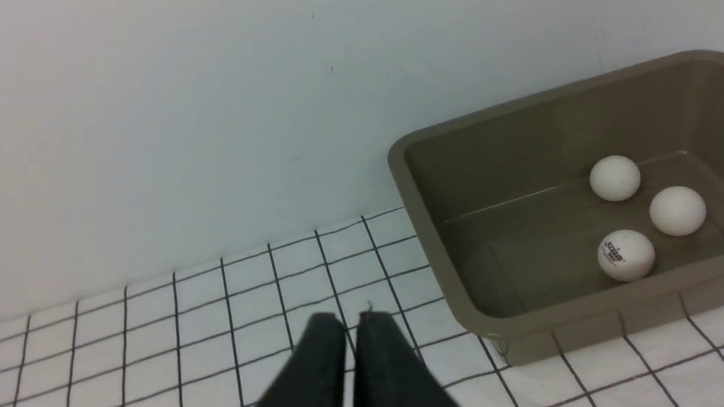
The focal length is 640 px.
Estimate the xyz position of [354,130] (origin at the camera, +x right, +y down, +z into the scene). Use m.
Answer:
(-0.006, -0.065, 0.565)

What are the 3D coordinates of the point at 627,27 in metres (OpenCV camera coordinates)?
(0.229, -0.152, 0.565)

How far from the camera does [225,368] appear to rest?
0.52 metres

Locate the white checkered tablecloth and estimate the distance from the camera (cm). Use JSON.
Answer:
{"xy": [198, 334], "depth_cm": 55.1}

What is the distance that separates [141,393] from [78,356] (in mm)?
84

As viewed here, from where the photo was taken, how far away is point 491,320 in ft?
1.31

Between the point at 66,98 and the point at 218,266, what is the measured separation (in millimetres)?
208

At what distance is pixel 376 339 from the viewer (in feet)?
0.34

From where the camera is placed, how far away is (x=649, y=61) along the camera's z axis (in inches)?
22.32

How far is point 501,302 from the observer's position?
52.4 cm

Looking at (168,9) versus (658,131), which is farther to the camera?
(658,131)

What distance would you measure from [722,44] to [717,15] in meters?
0.03

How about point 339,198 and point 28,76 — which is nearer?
point 28,76

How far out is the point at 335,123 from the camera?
0.56 meters

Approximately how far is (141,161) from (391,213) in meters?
0.23

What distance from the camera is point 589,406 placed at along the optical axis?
443mm

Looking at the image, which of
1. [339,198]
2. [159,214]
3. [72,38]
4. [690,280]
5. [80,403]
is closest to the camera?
[690,280]

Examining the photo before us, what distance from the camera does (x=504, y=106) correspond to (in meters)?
0.56
